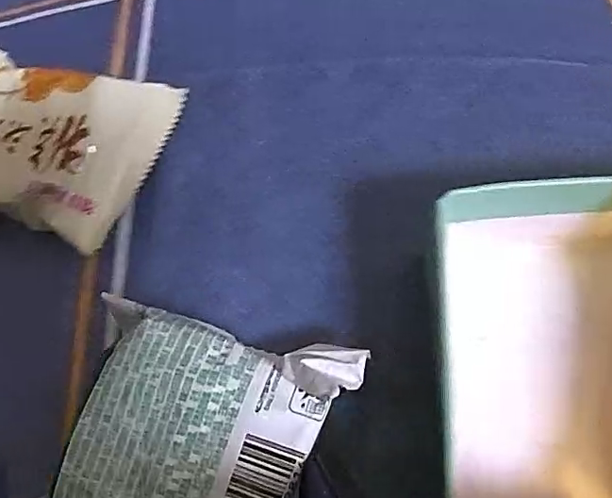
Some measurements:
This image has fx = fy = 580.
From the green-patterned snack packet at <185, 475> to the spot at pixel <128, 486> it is 1.3 cm.
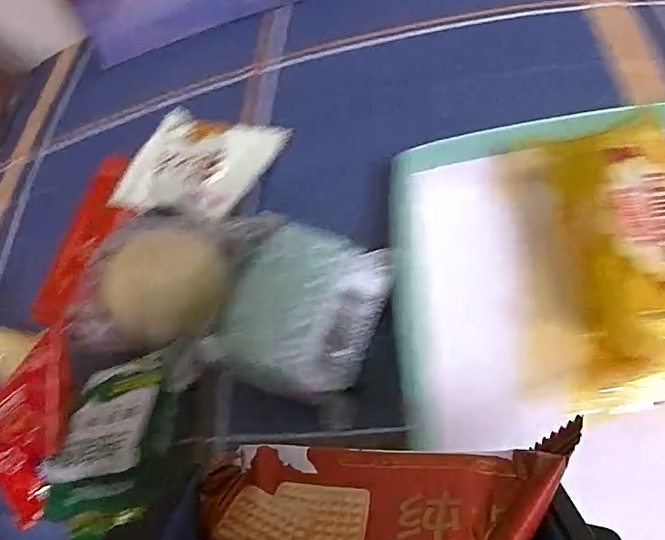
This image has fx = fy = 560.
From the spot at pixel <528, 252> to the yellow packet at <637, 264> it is 6.1 cm.
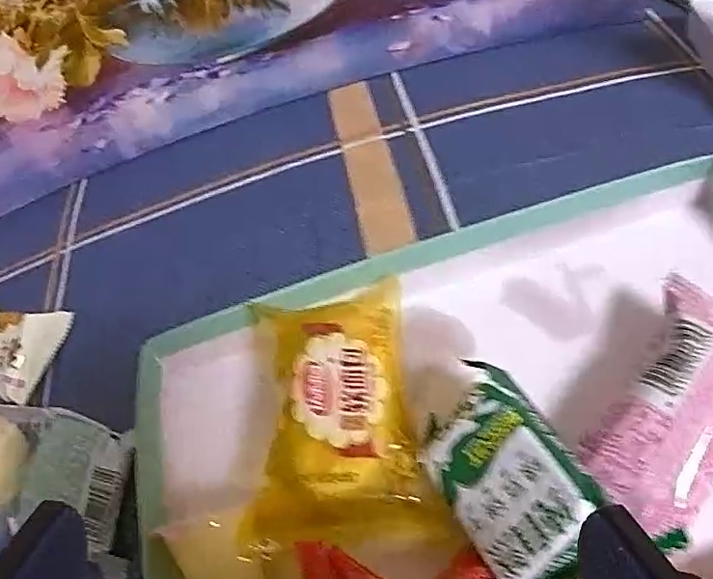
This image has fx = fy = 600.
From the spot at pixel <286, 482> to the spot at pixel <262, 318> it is 8.4 cm.
